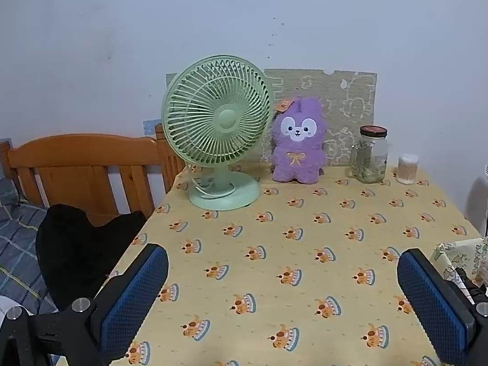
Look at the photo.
The purple plush bunny width in inches? Roughly is fine. Leave out the unit.
Answer:
5
Which has the larger distance to the camera, the purple plush bunny or the green desk fan?
Answer:
purple plush bunny
Tell me the actual length of the purple plush bunny. I need it in inches. Roughly is fine. Leave out the unit.
Answer:
9
